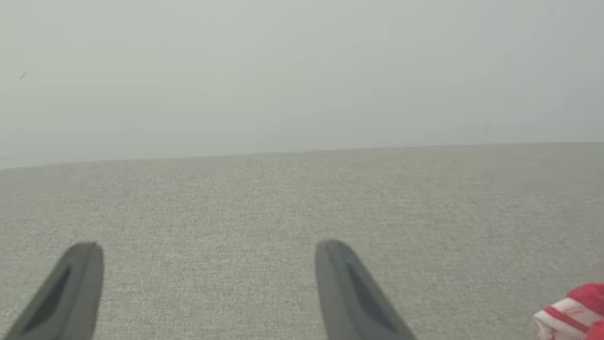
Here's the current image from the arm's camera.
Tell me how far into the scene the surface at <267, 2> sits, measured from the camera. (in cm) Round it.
63 cm
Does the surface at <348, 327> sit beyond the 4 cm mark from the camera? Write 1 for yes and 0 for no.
1
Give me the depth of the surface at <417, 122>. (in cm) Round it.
70 cm
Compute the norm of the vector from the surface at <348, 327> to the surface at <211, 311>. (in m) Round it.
0.22 m
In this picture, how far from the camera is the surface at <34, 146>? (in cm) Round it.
68 cm
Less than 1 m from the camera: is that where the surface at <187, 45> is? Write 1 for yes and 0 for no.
1
